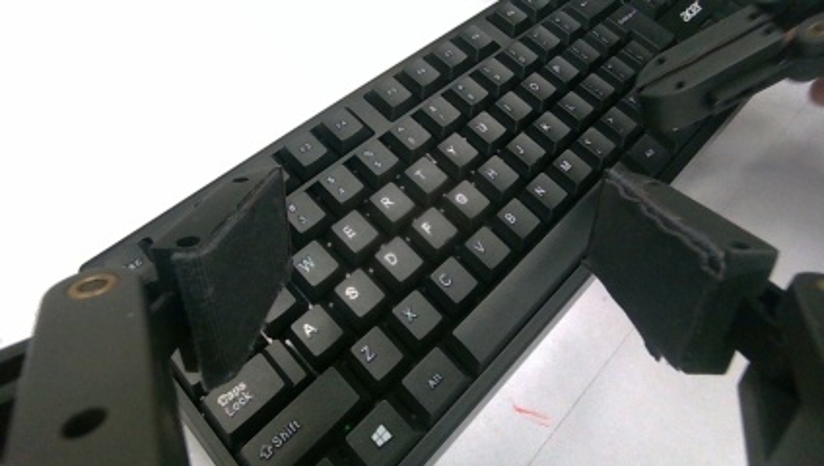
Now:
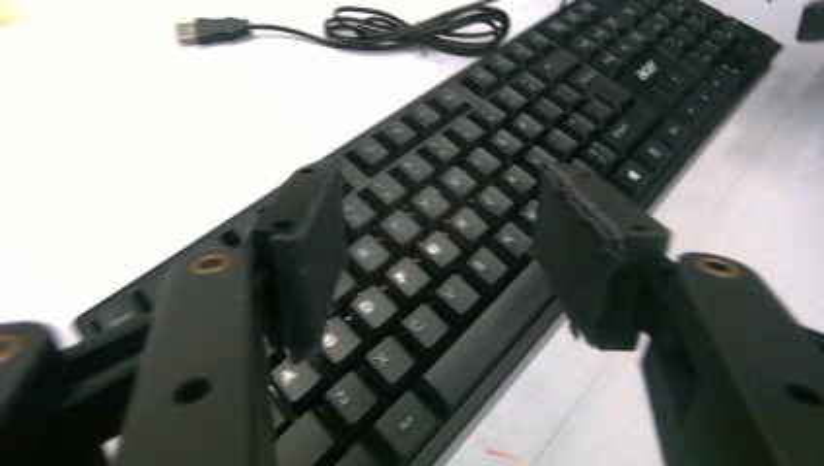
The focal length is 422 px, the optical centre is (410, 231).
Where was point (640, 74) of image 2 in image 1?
[684, 16]
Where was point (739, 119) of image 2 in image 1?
hidden
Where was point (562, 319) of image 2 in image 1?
[593, 276]
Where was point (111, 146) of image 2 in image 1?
[110, 84]
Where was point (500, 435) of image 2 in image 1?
[527, 393]
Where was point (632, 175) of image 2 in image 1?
hidden
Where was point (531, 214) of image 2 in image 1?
[565, 164]
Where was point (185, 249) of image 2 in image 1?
[195, 195]
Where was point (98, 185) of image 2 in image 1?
[97, 126]
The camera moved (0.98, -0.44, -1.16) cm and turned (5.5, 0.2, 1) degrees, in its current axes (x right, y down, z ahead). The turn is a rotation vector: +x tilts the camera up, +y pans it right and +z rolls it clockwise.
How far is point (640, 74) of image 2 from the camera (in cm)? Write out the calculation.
Same point in image 1: (684, 16)
Lens distortion: small
With the camera's turn undone = (684, 16) rotated by (-5.5, -0.2, -1) degrees = (667, 61)
Shift in x = 667 - 640 = 27 px
Pixels from centre = 667 - 410 = 257 px
Depth = (focal length · move right - pixels from centre · move ahead) / shift = (422 · 0.98 - 257 · (-1.16)) / 27 = (413.56 - (-298.12)) / 27 = 711.68 / 27 = 26.4 cm
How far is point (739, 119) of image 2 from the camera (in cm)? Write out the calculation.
Same point in image 1: hidden, so can't triangulate
Depth ≈ 27.3 cm
